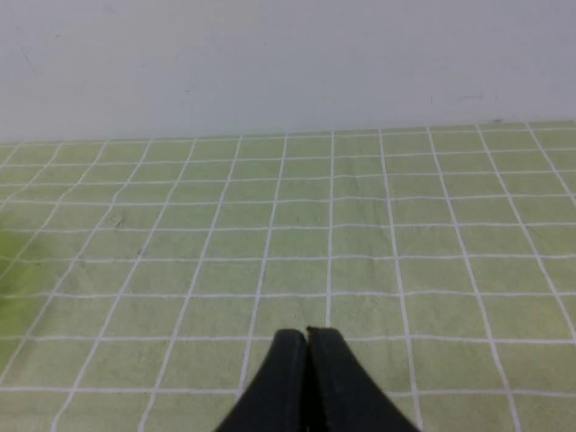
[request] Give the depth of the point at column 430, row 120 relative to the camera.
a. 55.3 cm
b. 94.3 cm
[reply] a. 55.3 cm
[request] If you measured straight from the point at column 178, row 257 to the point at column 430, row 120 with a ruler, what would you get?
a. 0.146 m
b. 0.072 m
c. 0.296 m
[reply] c. 0.296 m
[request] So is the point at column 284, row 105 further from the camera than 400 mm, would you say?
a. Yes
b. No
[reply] a. Yes
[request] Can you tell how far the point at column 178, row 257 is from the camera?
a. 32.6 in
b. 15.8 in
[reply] b. 15.8 in
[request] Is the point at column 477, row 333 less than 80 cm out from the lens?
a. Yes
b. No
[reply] a. Yes
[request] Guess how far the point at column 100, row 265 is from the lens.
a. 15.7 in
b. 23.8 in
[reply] a. 15.7 in
